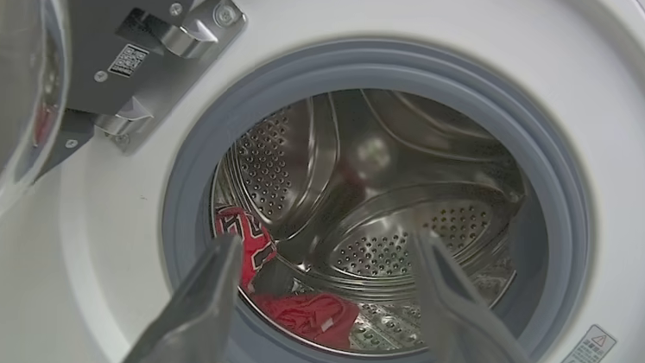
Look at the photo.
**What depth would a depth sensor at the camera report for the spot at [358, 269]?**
76 cm

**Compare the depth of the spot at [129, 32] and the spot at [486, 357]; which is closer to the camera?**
the spot at [486, 357]

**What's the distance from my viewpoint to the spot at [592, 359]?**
33 cm

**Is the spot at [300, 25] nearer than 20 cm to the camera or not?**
no

